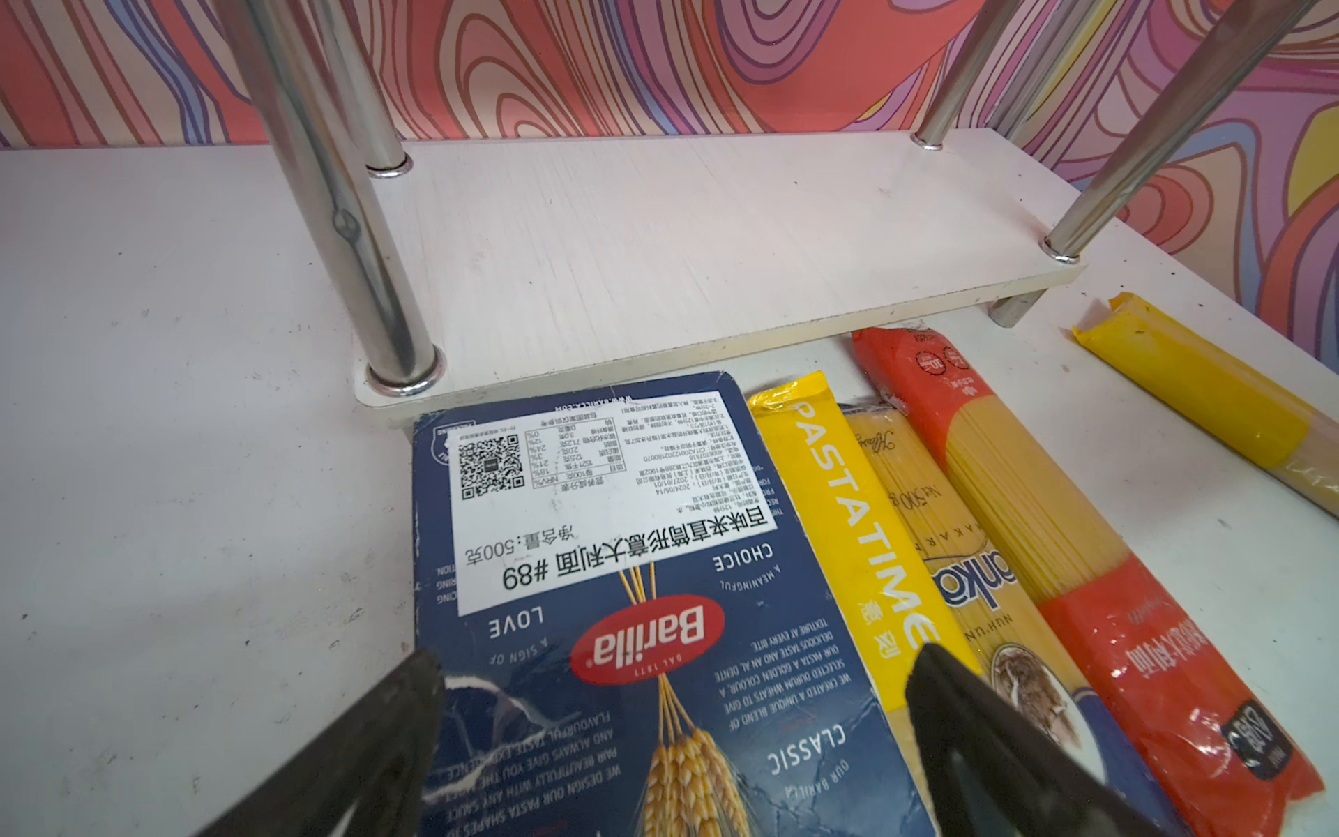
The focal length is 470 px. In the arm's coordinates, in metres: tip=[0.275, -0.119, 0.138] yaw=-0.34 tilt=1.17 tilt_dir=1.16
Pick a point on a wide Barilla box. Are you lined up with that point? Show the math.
Wide Barilla box: pixel (662, 702)
Spot straight below the gripper: (638, 724)
Gap right in the image ≈ 0.007 m
Gap up in the image ≈ 0.006 m
Image right, in the arm's axes = (cos(yaw), sin(yaw)) = (cos(-0.34), sin(-0.34)) = (0.943, -0.333)
Image up, in the arm's axes = (-sin(yaw), cos(yaw)) = (0.333, 0.943)
Move = gap right × image right + gap up × image up = 0.007 × (0.943, -0.333) + 0.006 × (0.333, 0.943) = (0.009, 0.003) m
Target = tip + move = (0.275, -0.119) + (0.009, 0.003) = (0.284, -0.116) m
Length of the move = √(0.009² + 0.003²) = 0.009 m
Lined up (within 0.02 m)? 0.009 < 0.02, so yes
